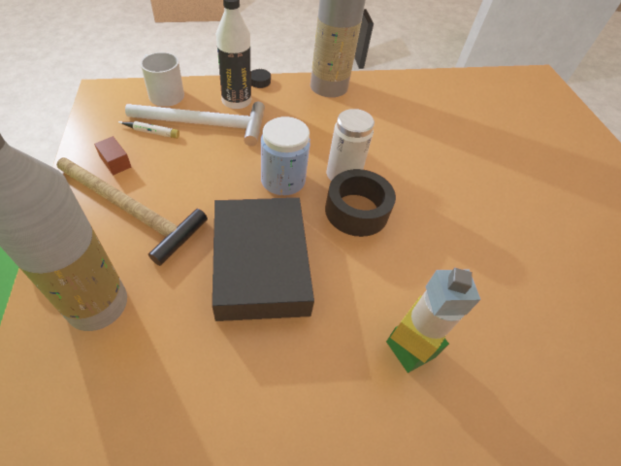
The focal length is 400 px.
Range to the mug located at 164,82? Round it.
0.80 metres
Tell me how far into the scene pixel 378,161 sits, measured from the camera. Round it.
0.80 metres
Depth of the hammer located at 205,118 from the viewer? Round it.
0.80 metres
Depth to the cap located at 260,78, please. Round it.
0.90 metres
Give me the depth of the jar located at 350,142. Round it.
0.66 metres
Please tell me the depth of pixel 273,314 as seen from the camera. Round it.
0.56 metres
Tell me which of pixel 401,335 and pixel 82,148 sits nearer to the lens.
pixel 401,335
